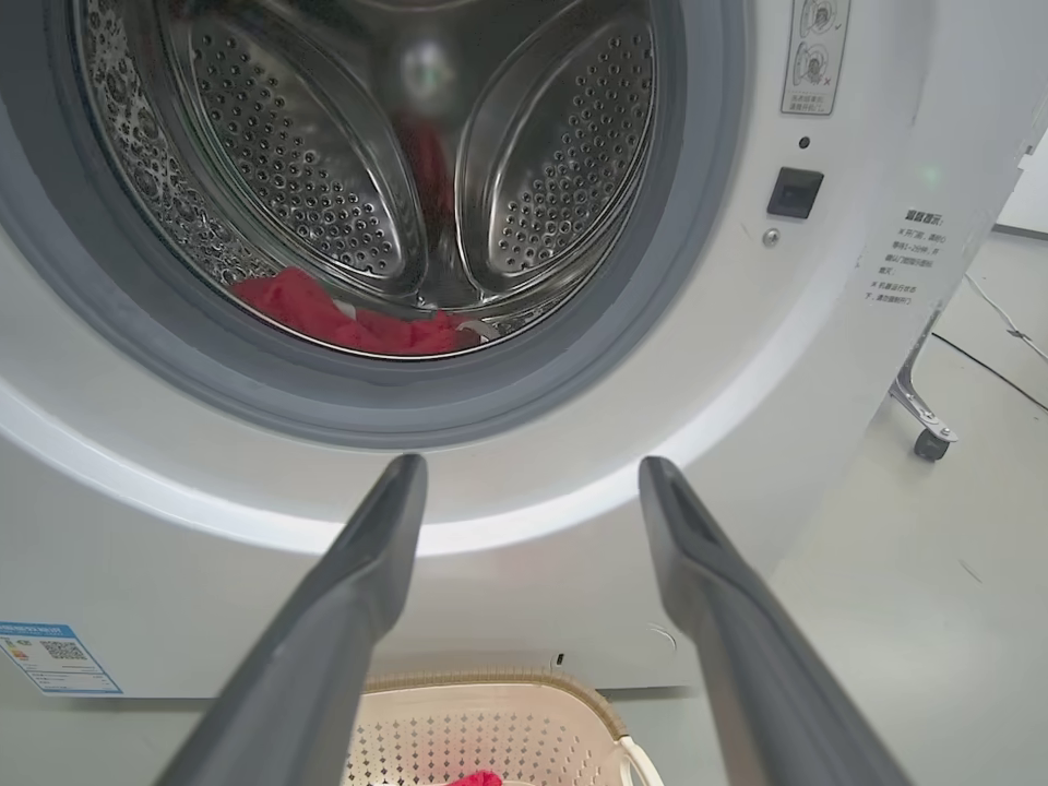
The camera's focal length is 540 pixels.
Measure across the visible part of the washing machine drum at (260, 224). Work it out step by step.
Real size: about 31.9 cm
Edge pixels: (8, 224), (710, 224)
Apparent size = 710 - 8 = 702 px
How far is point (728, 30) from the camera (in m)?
0.20
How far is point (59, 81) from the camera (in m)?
0.24
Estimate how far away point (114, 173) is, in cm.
27.5
